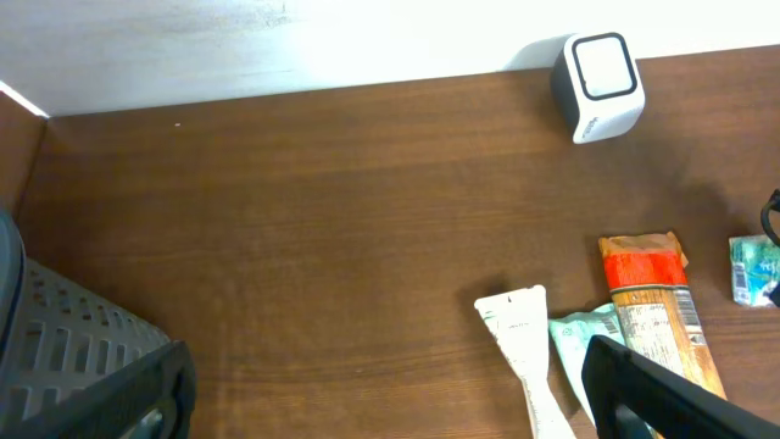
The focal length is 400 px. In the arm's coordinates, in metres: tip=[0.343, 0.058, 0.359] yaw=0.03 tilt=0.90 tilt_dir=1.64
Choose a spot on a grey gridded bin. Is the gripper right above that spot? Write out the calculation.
Grey gridded bin: pixel (74, 337)
Spot straight below the gripper: (406, 396)
Offset right in the picture ≈ -0.234 m
Offset up in the picture ≈ 0.031 m
Picture right, in the arm's axes = (cos(yaw), sin(yaw)) = (cos(0.03), sin(0.03)) = (1.000, 0.030)
Picture up, in the arm's axes = (-sin(yaw), cos(yaw)) = (-0.030, 1.000)
Move = offset right × picture right + offset up × picture up = -0.234 × (1.000, 0.030) + 0.031 × (-0.030, 1.000) = (-0.235, 0.024) m
New position = tip + move = (0.343, 0.058) + (-0.235, 0.024) = (0.108, 0.082) m
Distance to move = √((-0.235)² + 0.024²) = 0.236 m
Lined up (within 0.02 m)? 0.236 ≥ 0.02, so no
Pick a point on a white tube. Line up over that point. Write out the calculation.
White tube: pixel (513, 311)
Spot straight below the gripper: (406, 396)
Offset right in the picture ≈ 0.119 m
Offset up in the picture ≈ 0.085 m
Picture right, in the arm's axes = (cos(yaw), sin(yaw)) = (cos(0.03), sin(0.03)) = (1.000, 0.030)
Picture up, in the arm's axes = (-sin(yaw), cos(yaw)) = (-0.030, 1.000)
Move = offset right × picture right + offset up × picture up = 0.119 × (1.000, 0.030) + 0.085 × (-0.030, 1.000) = (0.116, 0.089) m
New position = tip + move = (0.343, 0.058) + (0.116, 0.089) = (0.459, 0.147) m
Distance to move = √(0.116² + 0.089²) = 0.146 m
Lined up to begin with (within 0.02 m)? 0.146 ≥ 0.02, so no
